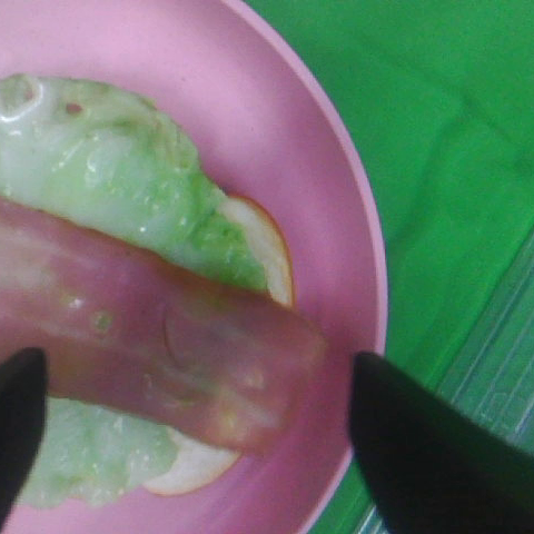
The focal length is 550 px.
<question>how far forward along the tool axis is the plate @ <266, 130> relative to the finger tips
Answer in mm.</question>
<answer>64 mm forward.</answer>
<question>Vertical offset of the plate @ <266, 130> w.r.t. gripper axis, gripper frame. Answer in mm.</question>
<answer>I'd say 46 mm up.</answer>
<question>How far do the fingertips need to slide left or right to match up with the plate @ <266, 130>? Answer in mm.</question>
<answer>Estimate: 20 mm to the right.</answer>
